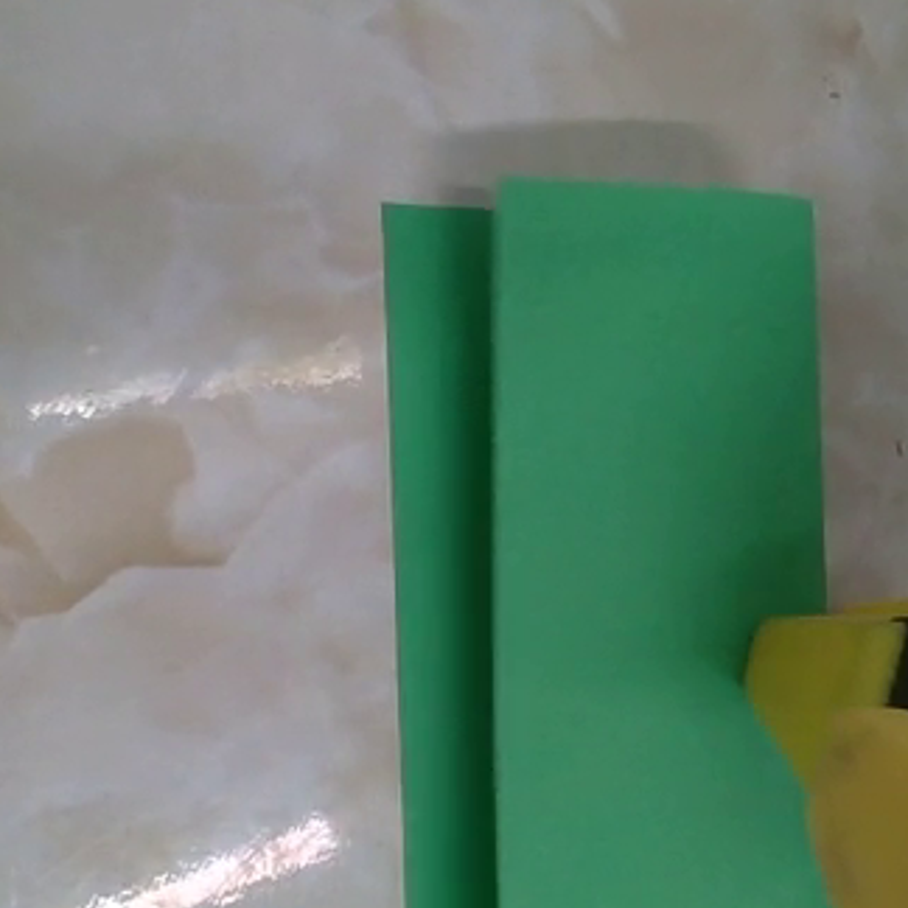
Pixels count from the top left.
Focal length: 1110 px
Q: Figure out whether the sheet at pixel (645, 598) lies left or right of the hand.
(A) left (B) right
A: B
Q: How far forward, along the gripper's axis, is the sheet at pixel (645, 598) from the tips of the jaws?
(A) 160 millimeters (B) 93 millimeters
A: B
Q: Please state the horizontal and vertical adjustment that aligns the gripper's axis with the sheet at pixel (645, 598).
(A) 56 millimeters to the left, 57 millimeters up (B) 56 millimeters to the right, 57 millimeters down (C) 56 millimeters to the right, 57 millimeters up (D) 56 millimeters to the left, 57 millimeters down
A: B
